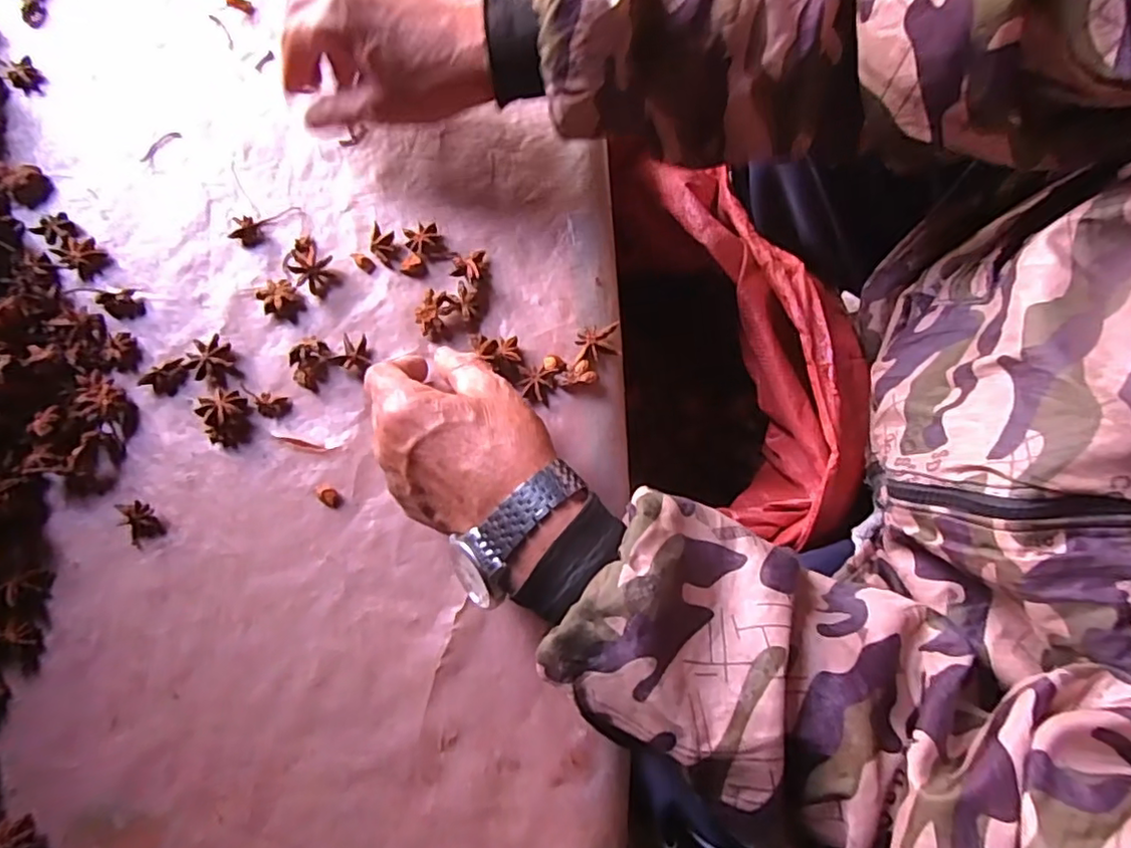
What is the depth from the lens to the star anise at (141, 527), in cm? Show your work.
Edges: (120, 504), (140, 548)
Physical span across the view ≈ 2.9 cm
Span in the image = √((140 − 120)² + (548 − 504)²) = 48 px
Focal length ≈ 610 px
Depth = focal length × physical span ÷ span in the image = 610 × 2.9 ÷ 48 = 36.9 cm
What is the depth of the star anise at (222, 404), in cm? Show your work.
Edges: (194, 411), (248, 401)
Physical span across the view ≈ 3.4 cm
Span in the image = √((248 − 194)² + (411 − 401)²) = 55 px
Depth = focal length × physical span ÷ span in the image = 610 × 3.4 ÷ 55 = 37.7 cm
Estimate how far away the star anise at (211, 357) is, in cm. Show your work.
Edges: (186, 357), (238, 357)
Physical span across the view ≈ 3.3 cm
Span in the image = 238 − 186 = 52 px
Depth = focal length × physical span ÷ span in the image = 610 × 3.3 ÷ 52 = 38.7 cm
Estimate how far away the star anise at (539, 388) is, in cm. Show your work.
Edges: (516, 386), (557, 386)
Physical span across the view ≈ 2.5 cm
Span in the image = 557 − 516 = 41 px
Depth = focal length × physical span ÷ span in the image = 610 × 2.5 ÷ 41 = 37.2 cm
